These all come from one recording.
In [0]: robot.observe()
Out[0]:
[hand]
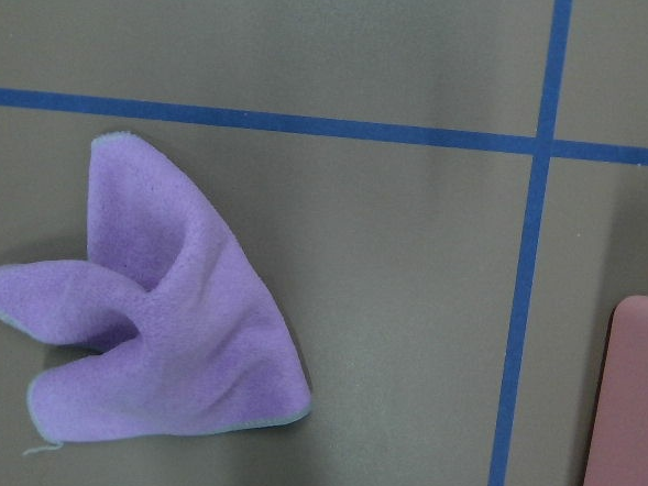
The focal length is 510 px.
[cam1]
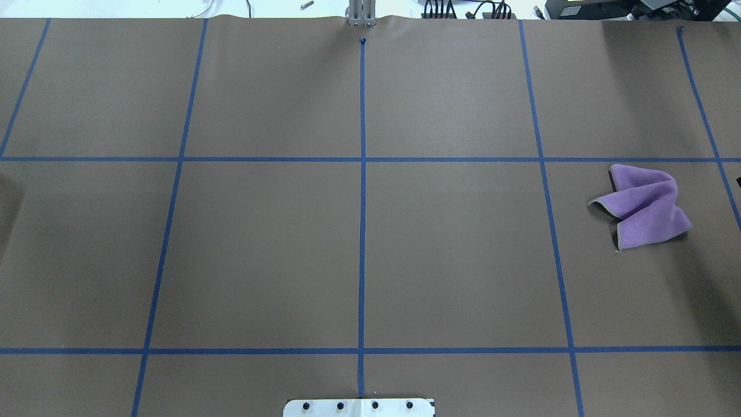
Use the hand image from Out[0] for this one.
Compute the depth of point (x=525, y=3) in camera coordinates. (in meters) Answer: 0.287 meters
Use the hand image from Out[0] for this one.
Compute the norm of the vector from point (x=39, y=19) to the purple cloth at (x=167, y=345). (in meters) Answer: 0.209 meters
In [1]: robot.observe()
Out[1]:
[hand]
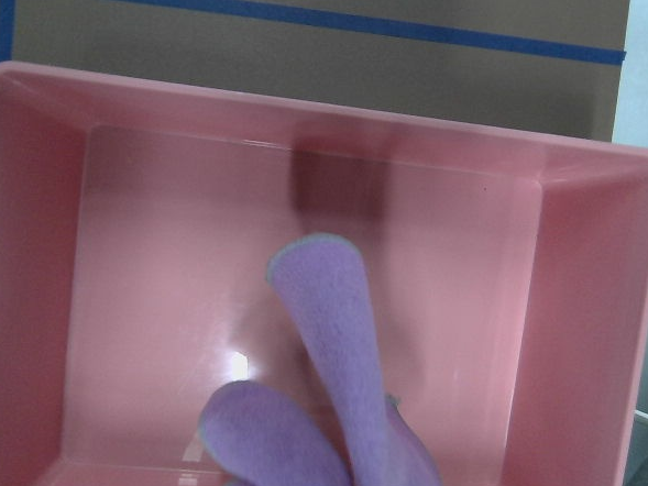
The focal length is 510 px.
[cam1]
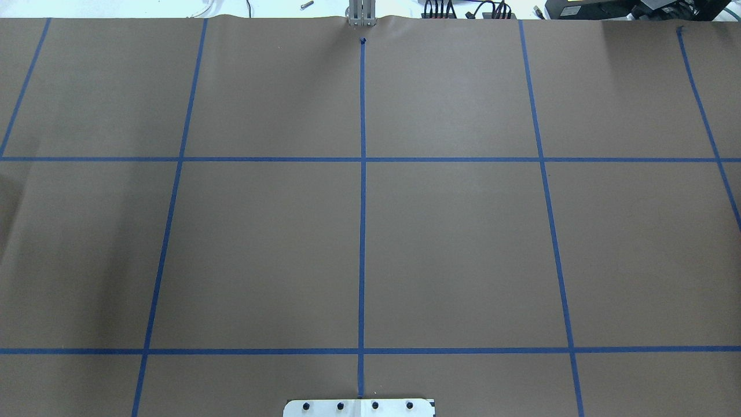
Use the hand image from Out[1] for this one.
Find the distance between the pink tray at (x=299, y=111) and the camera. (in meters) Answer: 0.235 meters
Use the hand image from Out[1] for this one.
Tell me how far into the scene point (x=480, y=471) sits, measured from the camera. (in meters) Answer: 0.357 meters
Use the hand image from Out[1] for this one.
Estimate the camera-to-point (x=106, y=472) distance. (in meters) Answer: 0.329 meters
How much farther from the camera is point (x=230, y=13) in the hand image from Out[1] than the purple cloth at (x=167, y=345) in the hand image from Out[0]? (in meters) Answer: 0.094 meters
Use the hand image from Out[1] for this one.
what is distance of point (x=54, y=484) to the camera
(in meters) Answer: 0.313 meters
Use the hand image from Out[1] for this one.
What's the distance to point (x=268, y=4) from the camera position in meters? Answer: 0.324 meters
